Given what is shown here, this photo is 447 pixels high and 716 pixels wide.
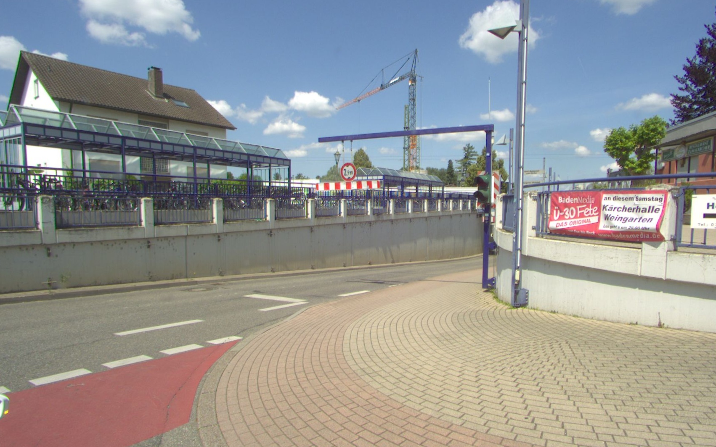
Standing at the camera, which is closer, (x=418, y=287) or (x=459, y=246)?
(x=418, y=287)

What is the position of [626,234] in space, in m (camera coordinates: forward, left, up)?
(5.56, -3.72, -0.15)

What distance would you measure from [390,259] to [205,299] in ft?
53.2

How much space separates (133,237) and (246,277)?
167 inches

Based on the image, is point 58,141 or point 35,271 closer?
point 35,271

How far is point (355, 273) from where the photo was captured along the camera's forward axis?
1933 cm

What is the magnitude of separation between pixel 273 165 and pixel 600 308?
1873cm

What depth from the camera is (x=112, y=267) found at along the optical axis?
12.0 m

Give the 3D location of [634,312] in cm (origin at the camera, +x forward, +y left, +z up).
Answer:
(557, -386, -119)

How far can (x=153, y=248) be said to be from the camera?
1304cm

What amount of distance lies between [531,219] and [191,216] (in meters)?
11.2

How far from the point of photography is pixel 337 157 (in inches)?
1174

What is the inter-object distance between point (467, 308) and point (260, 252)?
10384mm

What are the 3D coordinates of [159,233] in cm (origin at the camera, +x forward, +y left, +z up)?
(1308, 615, -30)

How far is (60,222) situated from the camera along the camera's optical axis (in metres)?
11.2

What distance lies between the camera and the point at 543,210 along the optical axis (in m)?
7.58

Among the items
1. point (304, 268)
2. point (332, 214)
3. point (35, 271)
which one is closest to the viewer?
point (35, 271)

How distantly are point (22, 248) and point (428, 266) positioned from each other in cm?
1960

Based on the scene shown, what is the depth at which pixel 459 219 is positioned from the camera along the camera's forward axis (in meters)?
35.9

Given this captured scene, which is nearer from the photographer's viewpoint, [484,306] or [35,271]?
[484,306]

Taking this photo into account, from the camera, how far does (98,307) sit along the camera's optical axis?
9.25m

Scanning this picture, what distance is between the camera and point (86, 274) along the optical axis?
37.8ft

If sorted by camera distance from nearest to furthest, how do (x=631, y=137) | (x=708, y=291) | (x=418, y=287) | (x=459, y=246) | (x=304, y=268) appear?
(x=708, y=291)
(x=418, y=287)
(x=304, y=268)
(x=631, y=137)
(x=459, y=246)
